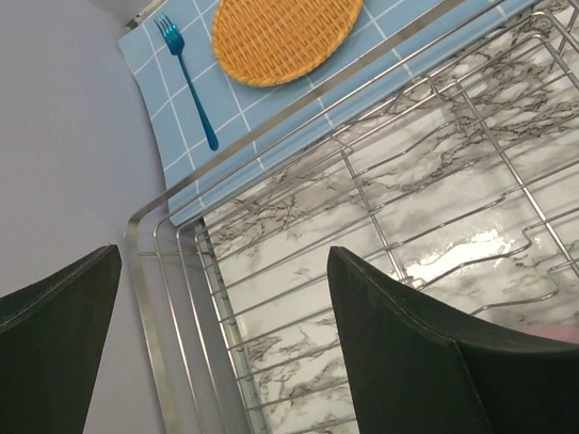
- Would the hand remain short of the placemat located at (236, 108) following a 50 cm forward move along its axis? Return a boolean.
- false
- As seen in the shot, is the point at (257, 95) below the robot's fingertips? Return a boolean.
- False.
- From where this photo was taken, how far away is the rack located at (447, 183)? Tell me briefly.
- 34.8 cm from the camera.
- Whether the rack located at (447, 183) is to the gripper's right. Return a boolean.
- true
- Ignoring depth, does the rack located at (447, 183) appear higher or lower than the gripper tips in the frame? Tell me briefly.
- In the frame, the rack located at (447, 183) appears higher than the gripper tips.
